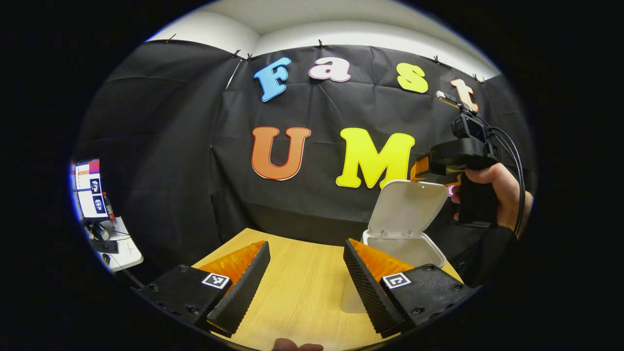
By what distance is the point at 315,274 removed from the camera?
473 mm

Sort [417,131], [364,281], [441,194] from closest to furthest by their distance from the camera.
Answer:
[364,281] < [441,194] < [417,131]

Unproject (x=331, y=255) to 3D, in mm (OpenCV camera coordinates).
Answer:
(92, 391, 618)

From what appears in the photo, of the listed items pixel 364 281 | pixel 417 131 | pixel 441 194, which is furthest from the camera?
pixel 417 131

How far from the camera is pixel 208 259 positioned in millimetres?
414

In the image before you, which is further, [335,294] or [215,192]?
[215,192]

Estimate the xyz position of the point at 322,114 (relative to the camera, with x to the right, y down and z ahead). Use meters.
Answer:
(0.056, -0.347, 0.693)

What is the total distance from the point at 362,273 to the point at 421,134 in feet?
2.541

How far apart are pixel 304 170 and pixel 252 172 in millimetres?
266

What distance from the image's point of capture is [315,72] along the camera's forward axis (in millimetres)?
676

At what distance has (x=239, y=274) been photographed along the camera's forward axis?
0.254 feet

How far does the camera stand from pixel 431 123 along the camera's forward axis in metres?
0.567

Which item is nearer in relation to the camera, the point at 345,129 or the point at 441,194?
the point at 441,194

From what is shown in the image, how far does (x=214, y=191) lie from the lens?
2.526 feet

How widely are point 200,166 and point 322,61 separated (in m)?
0.980

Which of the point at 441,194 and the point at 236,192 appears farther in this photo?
the point at 236,192

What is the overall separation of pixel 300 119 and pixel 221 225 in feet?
2.683

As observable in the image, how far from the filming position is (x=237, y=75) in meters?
0.735

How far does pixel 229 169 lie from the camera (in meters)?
0.744

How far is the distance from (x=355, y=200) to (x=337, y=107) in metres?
0.501

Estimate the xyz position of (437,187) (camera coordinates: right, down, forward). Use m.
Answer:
(0.302, 0.026, 0.283)

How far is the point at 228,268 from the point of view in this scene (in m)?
0.081

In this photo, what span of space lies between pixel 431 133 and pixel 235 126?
40.05 inches
